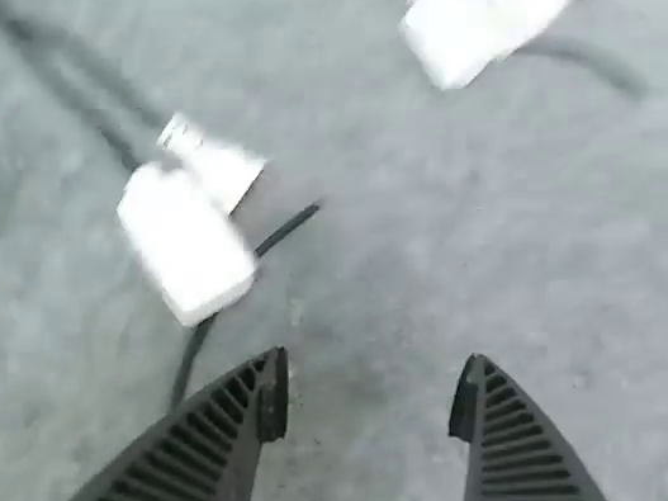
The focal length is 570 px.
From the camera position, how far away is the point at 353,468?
0.715 feet

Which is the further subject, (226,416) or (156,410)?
(156,410)

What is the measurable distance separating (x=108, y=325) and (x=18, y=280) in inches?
1.32

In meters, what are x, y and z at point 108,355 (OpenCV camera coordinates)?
(-0.079, 0.037, 0.201)

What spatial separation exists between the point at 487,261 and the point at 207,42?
0.574 ft

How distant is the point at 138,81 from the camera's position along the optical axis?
0.26 meters

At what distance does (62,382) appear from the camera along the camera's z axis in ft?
0.63

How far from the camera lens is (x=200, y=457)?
92 mm

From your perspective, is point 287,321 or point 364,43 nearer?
point 287,321

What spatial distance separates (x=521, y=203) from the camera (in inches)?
12.58

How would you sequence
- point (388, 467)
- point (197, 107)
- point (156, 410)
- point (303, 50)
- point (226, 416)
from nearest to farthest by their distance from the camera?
point (226, 416) < point (156, 410) < point (388, 467) < point (197, 107) < point (303, 50)

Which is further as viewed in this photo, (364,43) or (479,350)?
(364,43)

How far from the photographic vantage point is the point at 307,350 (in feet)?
0.76

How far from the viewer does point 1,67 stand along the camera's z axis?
231 millimetres

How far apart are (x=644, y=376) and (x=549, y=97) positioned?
0.18 m

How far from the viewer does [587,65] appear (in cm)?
40.8

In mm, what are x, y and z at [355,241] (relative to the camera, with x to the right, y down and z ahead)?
(10, -4, 264)

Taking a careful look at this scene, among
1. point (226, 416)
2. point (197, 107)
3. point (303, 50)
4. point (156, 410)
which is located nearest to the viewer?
point (226, 416)

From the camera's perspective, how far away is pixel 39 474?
0.18 metres

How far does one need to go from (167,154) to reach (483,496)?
0.20m

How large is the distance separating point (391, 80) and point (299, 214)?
0.11m

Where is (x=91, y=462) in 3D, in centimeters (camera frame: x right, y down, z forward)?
(-7.9, 6.9, 18.5)

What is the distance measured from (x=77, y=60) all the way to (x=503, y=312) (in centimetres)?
22.5
